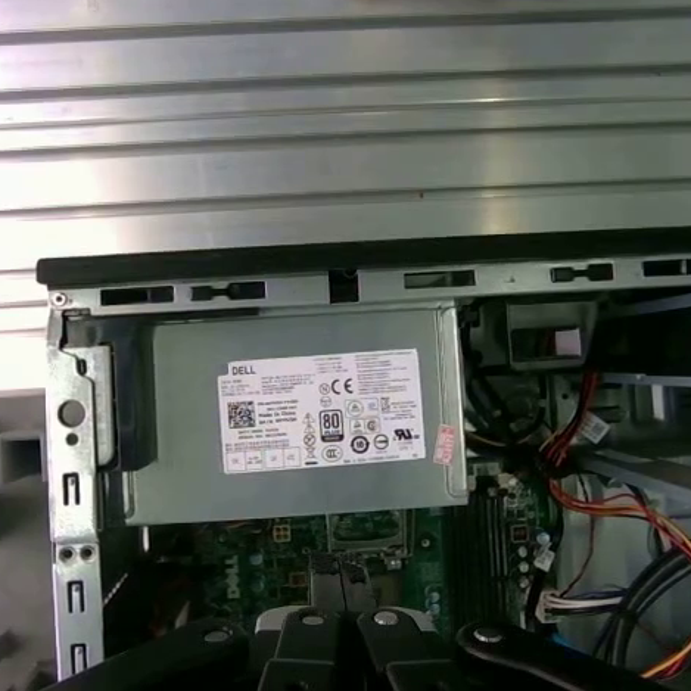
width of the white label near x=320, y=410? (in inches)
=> about 1.6 in
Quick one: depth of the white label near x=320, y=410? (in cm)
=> about 22.3 cm
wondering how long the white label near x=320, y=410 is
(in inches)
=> about 3.0 in
